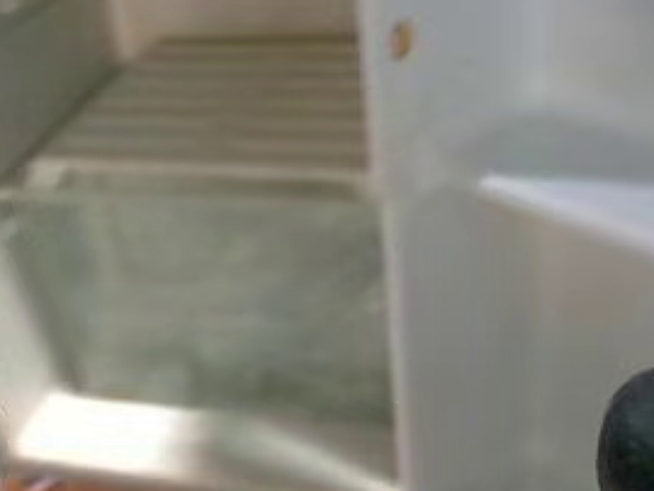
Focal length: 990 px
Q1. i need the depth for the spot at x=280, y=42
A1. 926 mm

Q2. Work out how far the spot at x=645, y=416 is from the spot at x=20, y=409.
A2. 830 mm

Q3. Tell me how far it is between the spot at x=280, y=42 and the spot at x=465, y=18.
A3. 526 mm

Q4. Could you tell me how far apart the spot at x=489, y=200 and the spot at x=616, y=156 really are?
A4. 57 mm

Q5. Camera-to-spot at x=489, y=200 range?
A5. 445 mm

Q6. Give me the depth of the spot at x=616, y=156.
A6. 414 mm

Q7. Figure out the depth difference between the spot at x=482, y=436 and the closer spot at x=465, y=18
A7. 102 mm

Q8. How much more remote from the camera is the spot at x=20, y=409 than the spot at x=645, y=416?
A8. 760 mm

